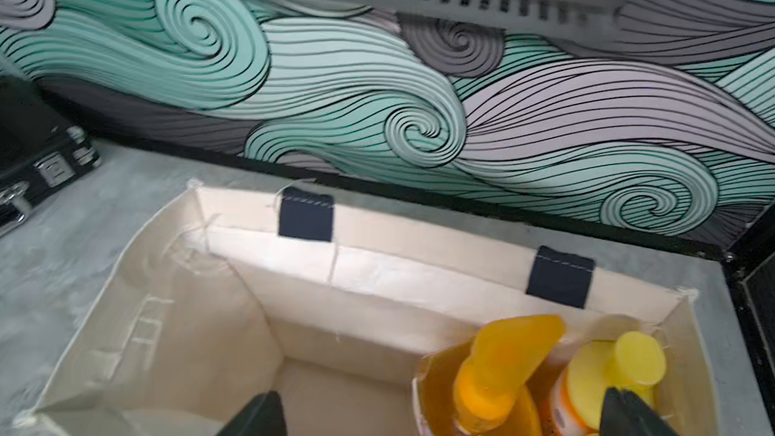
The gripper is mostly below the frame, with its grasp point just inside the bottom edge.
**In order to align with the yellow-capped bottle at pixel [625, 363], should the arm translate left or right?**
right

**In order to align with the big amber pump bottle at pixel [475, 407], should the arm translate left or right?**
right

**In order to align with the yellow cap at pixel [512, 345], should the arm translate left or right?**
right

**I'd like the distance from the camera to the yellow-capped bottle at pixel [625, 363]. Use mm.**
237 mm

**Approach-axis distance from fingertips to the yellow cap at pixel [512, 345], please. Use mm.**
108 mm

